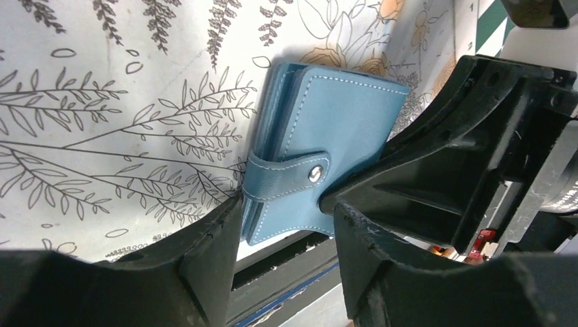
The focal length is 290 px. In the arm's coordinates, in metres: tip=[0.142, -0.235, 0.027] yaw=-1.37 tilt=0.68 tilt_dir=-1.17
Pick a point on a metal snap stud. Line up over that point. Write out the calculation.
Metal snap stud: at (315, 173)
Going straight down, the gripper lands at: (280, 197)
Error right in the image: about 0.021 m
Error up in the image: about 0.007 m
Image right, in the arm's axes = (cos(yaw), sin(yaw)) = (cos(-1.37), sin(-1.37)) = (0.199, -0.980)
Image up, in the arm's axes = (-sin(yaw), cos(yaw)) = (0.980, 0.199)
Move = error right * image right + error up * image up = 0.021 * (0.199, -0.980) + 0.007 * (0.980, 0.199) = (0.011, -0.019) m
Goal = tip + move = (0.142, -0.235) + (0.011, -0.019) = (0.153, -0.254) m
Distance to move = sqrt(0.011^2 + (-0.019)^2) = 0.022 m
Lined up before the move (within 0.02 m)? 0.022 >= 0.02, so no
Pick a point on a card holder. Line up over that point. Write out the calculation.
Card holder: at (330, 108)
Going straight down, the gripper lands at: (280, 197)
Error right in the image: about 0.027 m
Error up in the image: about 0.044 m
Image right, in the arm's axes = (cos(yaw), sin(yaw)) = (cos(-1.37), sin(-1.37)) = (0.199, -0.980)
Image up, in the arm's axes = (-sin(yaw), cos(yaw)) = (0.980, 0.199)
Move = error right * image right + error up * image up = 0.027 * (0.199, -0.980) + 0.044 * (0.980, 0.199) = (0.048, -0.018) m
Goal = tip + move = (0.142, -0.235) + (0.048, -0.018) = (0.190, -0.253) m
Distance to move = sqrt(0.048^2 + (-0.018)^2) = 0.051 m
Lined up before the move (within 0.02 m)? 0.051 >= 0.02, so no
